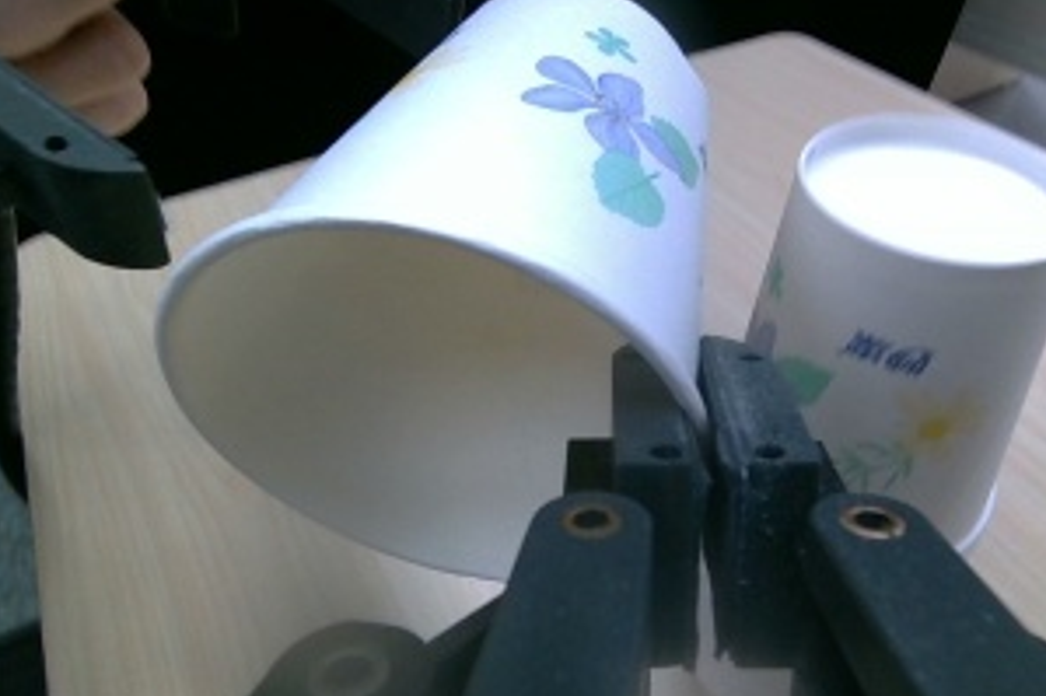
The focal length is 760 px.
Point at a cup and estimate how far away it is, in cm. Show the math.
Pixel: (935, 222)
Endpoints: (769, 265), (1036, 359)
Apparent size = √((1036 − 769)² + (359 − 265)²) = 283 px
Actual size ≈ 5.3 cm
Distance from the camera = focal length × actual size / apparent size = 760 × 5.3 / 283 = 14.2 cm
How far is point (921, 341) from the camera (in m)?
0.14
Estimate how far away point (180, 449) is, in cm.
32.4
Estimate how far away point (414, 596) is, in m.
0.28
